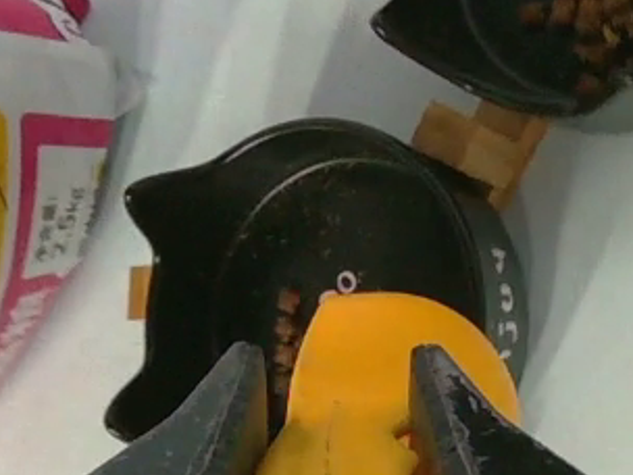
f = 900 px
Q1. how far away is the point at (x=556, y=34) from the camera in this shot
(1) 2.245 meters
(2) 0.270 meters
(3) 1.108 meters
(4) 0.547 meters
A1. 2

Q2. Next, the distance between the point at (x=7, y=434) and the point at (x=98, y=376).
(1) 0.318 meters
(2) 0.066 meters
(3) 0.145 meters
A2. 2

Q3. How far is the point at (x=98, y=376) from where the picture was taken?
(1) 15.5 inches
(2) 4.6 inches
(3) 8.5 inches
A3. 1

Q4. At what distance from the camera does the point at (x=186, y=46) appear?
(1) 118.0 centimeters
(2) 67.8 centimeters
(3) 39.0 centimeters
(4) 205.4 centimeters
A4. 3

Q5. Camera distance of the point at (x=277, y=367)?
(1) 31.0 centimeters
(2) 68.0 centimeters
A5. 1

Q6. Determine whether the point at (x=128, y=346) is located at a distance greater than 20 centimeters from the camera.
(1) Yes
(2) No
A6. 1

